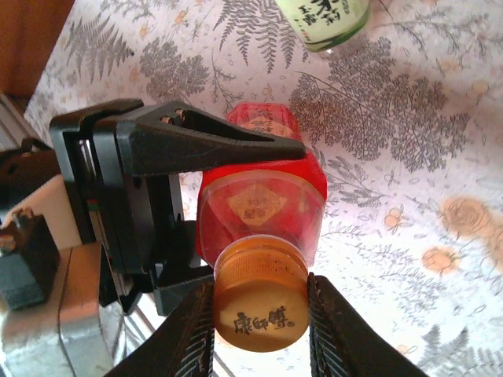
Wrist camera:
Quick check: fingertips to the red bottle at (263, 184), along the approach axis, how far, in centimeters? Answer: 3.5
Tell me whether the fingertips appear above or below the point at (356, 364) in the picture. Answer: Above.
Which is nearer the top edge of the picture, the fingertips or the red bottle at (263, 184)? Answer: The red bottle at (263, 184).
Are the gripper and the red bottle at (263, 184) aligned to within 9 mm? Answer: No.
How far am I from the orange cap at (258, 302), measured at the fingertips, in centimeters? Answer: 1.3
